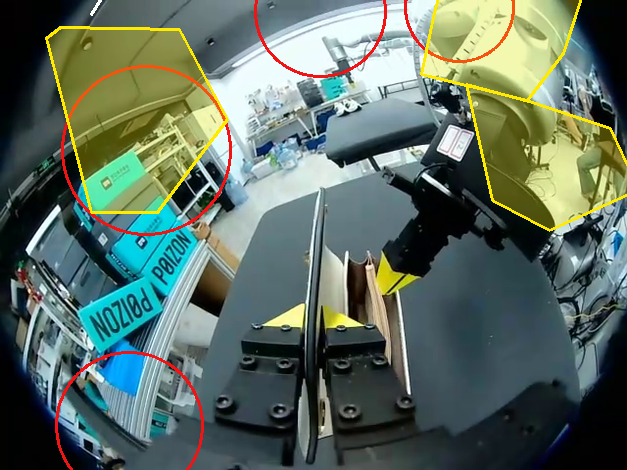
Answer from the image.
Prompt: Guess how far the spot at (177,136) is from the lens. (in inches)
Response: 108.3

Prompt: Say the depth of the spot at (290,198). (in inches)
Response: 109.4

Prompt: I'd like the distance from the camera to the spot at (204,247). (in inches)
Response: 35.5

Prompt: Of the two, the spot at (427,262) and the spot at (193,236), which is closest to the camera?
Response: spot at (427,262)

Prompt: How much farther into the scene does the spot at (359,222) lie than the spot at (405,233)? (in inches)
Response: 13.0

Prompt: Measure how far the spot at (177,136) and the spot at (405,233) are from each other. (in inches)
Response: 154.5

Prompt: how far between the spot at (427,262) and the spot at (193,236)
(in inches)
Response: 39.9

